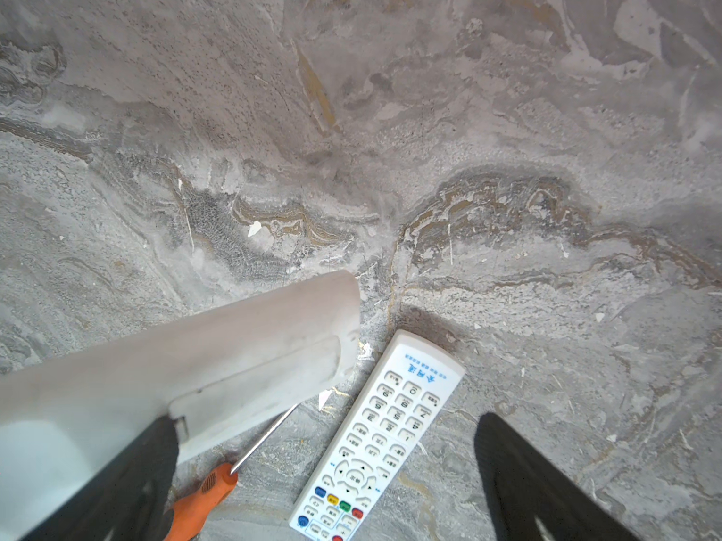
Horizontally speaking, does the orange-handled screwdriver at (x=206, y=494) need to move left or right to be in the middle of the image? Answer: right
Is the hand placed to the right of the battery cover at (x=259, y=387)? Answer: yep
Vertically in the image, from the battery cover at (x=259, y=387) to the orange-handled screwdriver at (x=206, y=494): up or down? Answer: down
